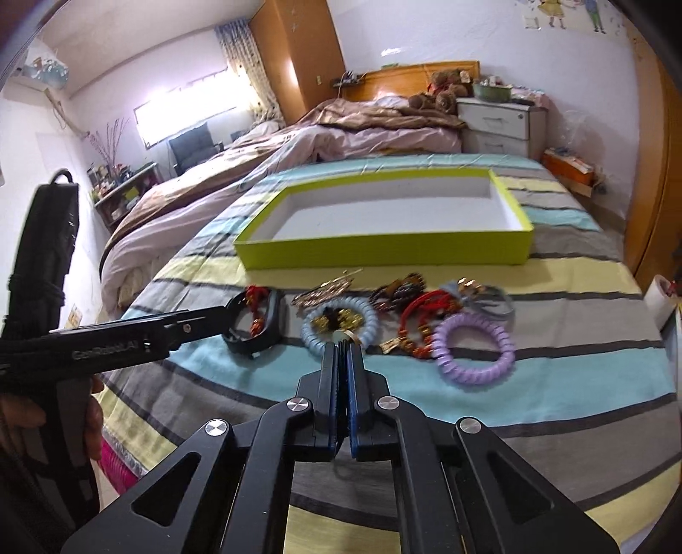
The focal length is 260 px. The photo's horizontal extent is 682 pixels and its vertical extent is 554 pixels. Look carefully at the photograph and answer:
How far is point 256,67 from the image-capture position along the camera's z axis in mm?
2019

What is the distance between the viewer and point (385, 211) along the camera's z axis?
0.955ft

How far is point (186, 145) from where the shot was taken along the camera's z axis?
206.5 cm

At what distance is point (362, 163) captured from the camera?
45.4 cm

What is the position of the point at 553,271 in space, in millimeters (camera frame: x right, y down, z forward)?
(183, -13, 168)

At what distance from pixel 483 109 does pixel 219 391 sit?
1.40 meters

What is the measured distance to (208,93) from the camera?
203.5cm

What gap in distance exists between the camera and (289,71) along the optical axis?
1.83 m

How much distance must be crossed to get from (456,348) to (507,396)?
1.79 inches

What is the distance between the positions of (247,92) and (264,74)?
0.28m

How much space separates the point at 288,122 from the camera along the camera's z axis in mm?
2424

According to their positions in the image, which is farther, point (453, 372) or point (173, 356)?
point (173, 356)

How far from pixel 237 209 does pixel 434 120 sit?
3.675ft

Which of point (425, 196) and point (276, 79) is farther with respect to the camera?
point (276, 79)

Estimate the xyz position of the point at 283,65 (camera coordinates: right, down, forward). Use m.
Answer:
(-0.534, -2.138, 1.828)

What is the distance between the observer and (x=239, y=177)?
887mm

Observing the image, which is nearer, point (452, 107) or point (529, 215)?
point (529, 215)

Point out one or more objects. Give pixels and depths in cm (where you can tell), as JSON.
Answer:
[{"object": "empty green box", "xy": [384, 252], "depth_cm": 21.0}, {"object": "purple spiral tie", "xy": [473, 345]}, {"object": "pale blue spiral hair tie", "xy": [340, 326]}]
